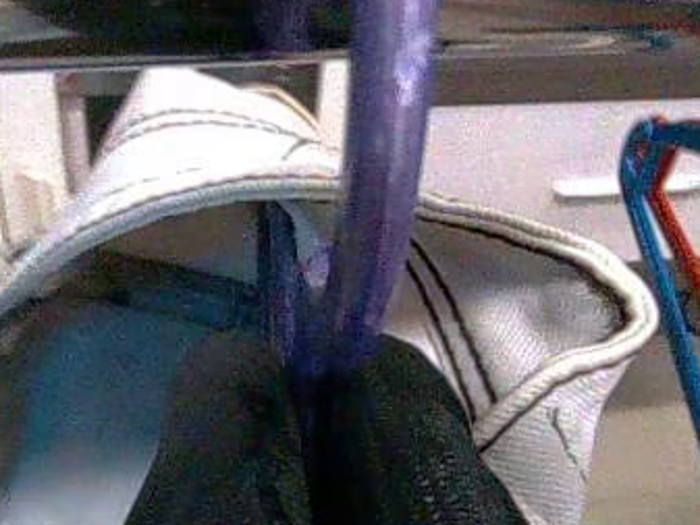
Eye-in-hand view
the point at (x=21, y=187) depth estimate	705 millimetres
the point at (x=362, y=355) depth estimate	76 millimetres
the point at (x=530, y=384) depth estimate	96 millimetres
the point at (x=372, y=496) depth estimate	67 millimetres
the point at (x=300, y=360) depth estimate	78 millimetres
